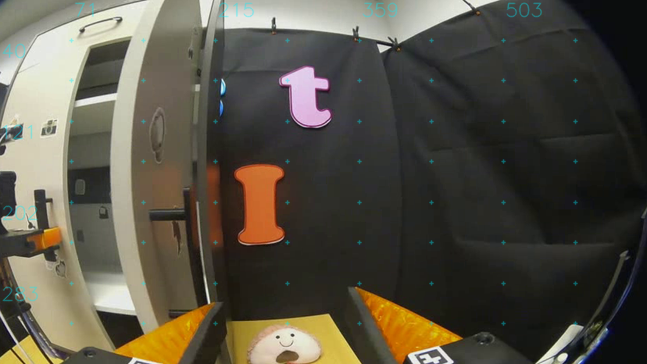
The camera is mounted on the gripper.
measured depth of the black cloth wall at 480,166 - 40.4 cm
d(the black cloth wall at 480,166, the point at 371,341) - 44.0 cm
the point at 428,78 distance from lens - 49.3 cm
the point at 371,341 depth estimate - 8.2 cm
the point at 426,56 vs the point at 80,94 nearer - the point at 80,94
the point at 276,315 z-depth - 42.7 cm
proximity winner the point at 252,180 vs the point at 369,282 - the point at 252,180
